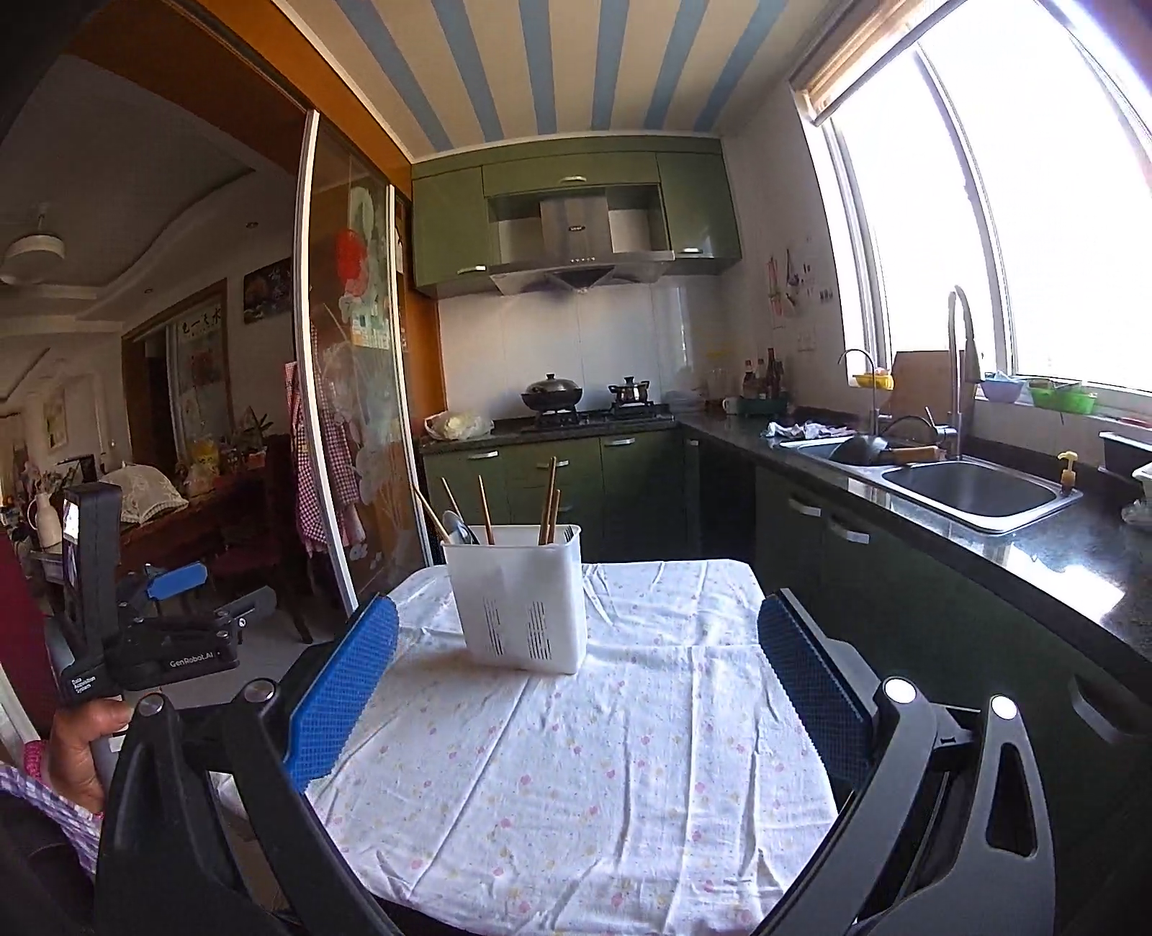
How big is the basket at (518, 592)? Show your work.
Actual size ≈ 16.3 cm
Edge pixels: (510, 525), (520, 668)
Apparent size = √((520 − 510)² + (668 − 525)²) = 143 px
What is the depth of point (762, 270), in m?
1.950
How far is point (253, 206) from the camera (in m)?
2.052
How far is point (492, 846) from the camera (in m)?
0.237
